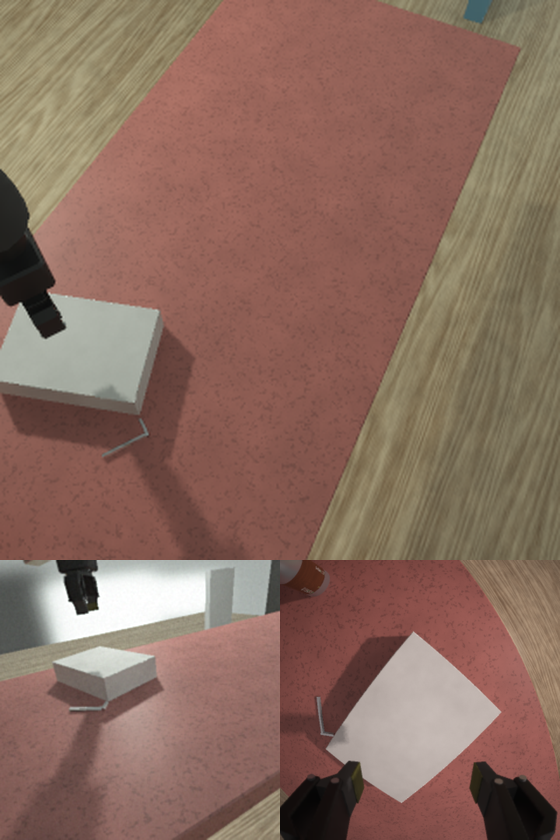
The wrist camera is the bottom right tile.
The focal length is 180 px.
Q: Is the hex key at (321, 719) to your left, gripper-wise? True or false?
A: True.
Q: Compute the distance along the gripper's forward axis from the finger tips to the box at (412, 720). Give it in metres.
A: 0.089 m.
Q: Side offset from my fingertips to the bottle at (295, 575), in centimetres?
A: Left 13.3 cm.
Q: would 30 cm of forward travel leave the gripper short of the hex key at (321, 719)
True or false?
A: False.
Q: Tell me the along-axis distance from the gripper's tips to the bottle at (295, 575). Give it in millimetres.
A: 65 mm.
